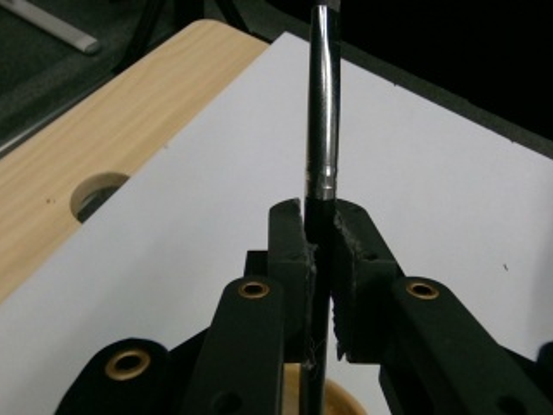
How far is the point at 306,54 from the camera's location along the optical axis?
0.375m

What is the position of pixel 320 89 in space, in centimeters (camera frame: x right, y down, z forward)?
(1.1, -2.8, 8.9)

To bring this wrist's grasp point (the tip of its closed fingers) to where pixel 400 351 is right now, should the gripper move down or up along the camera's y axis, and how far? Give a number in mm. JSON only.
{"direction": "down", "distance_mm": 19}

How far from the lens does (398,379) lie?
7.1 centimetres

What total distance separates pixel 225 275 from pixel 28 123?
1155 millimetres

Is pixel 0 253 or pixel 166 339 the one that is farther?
pixel 0 253

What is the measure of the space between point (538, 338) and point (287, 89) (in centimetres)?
27.4

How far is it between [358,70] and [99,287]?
307mm

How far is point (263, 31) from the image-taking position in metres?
1.525

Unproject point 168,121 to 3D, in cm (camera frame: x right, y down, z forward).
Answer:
(-9.4, -7.5, 32.9)

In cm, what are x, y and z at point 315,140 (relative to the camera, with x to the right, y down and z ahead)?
(0.9, -1.6, 9.1)

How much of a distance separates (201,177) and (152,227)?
52 mm

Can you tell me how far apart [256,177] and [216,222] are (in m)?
0.049

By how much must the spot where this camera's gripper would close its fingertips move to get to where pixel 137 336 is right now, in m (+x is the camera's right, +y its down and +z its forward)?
(-0.089, 0.065, 0.097)

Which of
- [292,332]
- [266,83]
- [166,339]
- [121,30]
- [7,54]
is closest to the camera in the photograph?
[292,332]

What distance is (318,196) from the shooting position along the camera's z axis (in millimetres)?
92

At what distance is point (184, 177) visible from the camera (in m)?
0.274

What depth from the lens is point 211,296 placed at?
0.228 metres

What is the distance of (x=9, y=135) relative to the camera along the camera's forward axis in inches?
42.35

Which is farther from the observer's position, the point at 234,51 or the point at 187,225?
the point at 234,51

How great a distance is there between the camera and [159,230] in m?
0.247

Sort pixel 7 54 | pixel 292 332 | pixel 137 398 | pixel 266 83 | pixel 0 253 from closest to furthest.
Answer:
pixel 137 398 → pixel 292 332 → pixel 0 253 → pixel 266 83 → pixel 7 54

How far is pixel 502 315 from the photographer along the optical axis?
25.2 centimetres

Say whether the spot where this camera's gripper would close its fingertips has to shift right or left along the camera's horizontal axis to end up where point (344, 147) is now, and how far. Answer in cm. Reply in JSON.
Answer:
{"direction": "right", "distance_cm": 4.6}

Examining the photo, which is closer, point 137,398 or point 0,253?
point 137,398

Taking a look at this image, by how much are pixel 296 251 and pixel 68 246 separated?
0.201 metres

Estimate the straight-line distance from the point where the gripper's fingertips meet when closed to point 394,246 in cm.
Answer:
17.3
